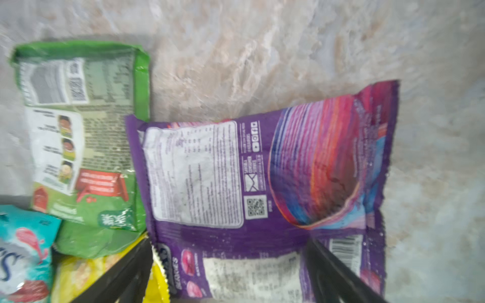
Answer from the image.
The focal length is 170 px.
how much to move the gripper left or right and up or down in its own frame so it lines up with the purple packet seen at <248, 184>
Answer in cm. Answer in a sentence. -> The gripper should go 1.1 cm right and 3.1 cm up.
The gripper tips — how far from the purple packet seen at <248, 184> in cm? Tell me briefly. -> 3.5 cm away.
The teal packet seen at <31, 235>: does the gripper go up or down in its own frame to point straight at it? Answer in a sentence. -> In the gripper frame, the vertical direction toward the teal packet seen at <31, 235> is down.
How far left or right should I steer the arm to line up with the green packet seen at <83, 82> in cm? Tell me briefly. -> 10.3 cm left, approximately.
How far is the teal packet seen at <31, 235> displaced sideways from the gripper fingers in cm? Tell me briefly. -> Close to 16.0 cm left.
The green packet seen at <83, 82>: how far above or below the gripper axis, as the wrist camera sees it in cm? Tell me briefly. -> 7.4 cm up.
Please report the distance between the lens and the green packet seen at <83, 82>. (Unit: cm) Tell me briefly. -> About 12.2 cm from the camera.
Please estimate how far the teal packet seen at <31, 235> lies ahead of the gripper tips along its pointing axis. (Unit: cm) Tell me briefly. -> About 3.4 cm, forward only.
